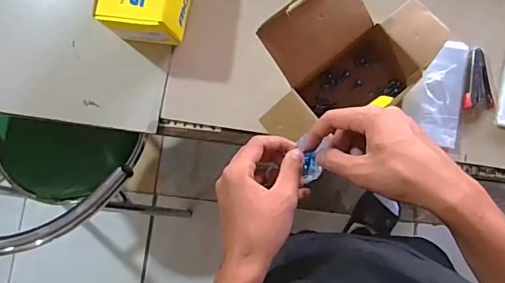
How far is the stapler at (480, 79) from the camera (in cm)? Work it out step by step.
Edge pixels: (477, 47), (483, 109)
True size ≈ 9.3 cm
Apparent size = sqrt((483 - 477)^2 + (109 - 47)^2) = 62 px
Focal length ≈ 430 px
Depth = focal length * true size / apparent size = 430 * 9.3 / 62 = 64.5 cm
